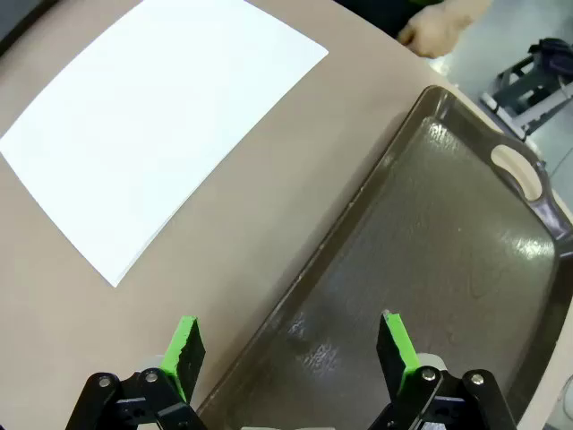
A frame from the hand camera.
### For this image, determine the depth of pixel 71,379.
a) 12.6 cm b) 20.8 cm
b

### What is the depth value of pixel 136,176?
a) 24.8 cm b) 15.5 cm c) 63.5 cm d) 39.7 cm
a

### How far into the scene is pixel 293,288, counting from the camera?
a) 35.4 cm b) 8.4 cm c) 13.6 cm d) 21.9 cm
d

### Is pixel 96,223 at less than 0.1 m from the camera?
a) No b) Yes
a

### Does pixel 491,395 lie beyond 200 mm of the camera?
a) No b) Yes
a

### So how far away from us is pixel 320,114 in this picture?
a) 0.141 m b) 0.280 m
b

